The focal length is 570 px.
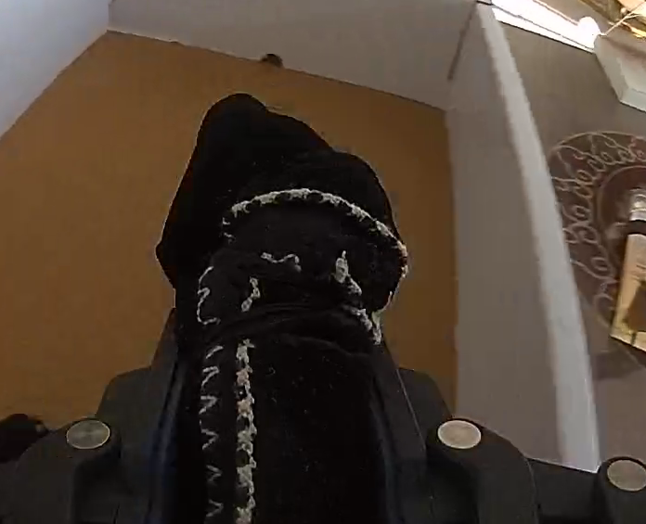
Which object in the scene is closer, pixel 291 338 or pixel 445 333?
pixel 291 338

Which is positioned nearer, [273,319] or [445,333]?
[273,319]

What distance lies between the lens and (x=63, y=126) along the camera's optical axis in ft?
1.135

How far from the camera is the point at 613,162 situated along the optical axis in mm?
471

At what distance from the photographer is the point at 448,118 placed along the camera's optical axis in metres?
0.443

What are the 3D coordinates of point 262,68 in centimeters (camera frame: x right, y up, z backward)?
(-4.9, 15.8, -44.6)

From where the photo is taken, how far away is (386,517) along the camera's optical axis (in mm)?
76

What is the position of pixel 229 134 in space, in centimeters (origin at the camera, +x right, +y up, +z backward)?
(-2.1, 2.8, -12.4)

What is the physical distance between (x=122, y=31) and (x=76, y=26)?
0.067m

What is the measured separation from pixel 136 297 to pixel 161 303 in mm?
13

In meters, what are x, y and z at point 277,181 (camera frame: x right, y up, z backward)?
(-0.009, 0.016, -0.114)

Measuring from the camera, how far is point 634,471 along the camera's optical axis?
7.3cm

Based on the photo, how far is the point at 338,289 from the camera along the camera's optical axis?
10.4 cm

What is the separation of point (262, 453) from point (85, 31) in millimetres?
418

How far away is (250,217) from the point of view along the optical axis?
109mm

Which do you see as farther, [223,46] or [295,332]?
[223,46]

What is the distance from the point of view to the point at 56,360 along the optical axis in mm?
245

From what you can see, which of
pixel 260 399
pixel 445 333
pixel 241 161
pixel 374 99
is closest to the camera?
pixel 260 399

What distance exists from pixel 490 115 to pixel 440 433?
0.885ft

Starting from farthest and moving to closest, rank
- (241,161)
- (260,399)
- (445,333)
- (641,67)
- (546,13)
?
1. (546,13)
2. (641,67)
3. (445,333)
4. (241,161)
5. (260,399)

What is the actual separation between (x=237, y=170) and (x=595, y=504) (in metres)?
0.092

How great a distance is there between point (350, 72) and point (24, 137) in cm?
26.0

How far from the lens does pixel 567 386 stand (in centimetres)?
17.6
